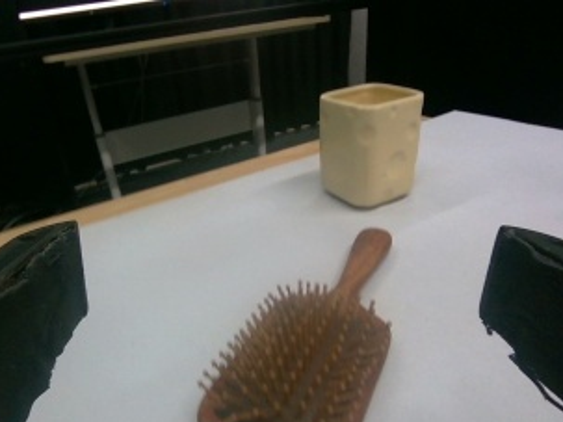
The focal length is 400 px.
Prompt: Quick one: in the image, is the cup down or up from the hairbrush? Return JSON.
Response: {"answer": "up"}

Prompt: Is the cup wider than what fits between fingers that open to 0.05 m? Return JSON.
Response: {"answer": true}

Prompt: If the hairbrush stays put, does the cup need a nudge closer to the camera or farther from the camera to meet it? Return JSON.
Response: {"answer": "closer"}

